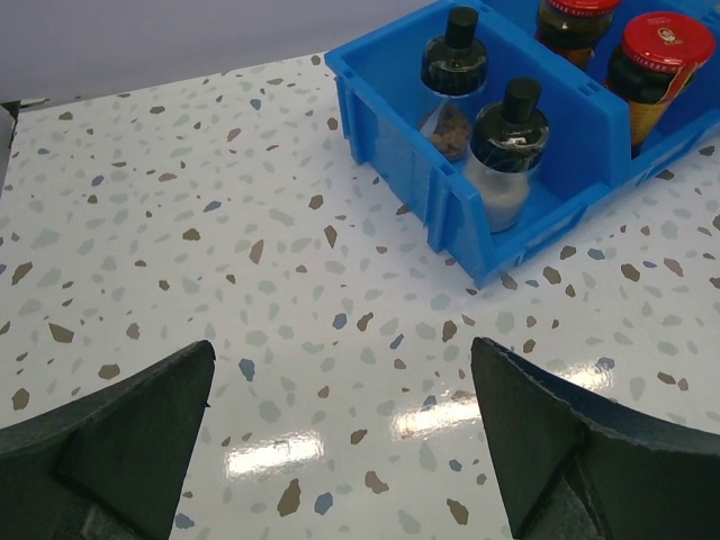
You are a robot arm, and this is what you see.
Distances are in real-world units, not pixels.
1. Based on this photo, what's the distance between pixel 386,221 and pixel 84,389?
31.1 cm.
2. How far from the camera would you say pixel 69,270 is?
43.3 cm.
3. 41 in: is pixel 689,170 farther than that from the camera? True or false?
False.
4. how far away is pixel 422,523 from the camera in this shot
31.3 cm.
